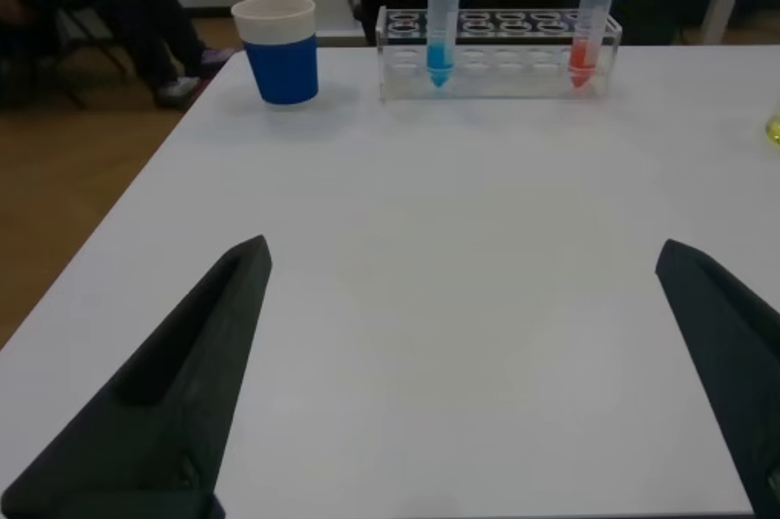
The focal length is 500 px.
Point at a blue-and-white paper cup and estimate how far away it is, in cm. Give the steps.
Location: (275, 22)
Endpoints: (247, 52), (316, 50)
Apparent size = √((316 - 247)² + (52 - 50)²) = 69 px
True size ≈ 6.4 cm
Distance from the camera = focal length · true size / apparent size = 500 · 6.4 / 69 = 46.4 cm
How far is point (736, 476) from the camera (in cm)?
22.6
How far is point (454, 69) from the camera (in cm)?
51.5
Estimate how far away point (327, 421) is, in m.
0.249
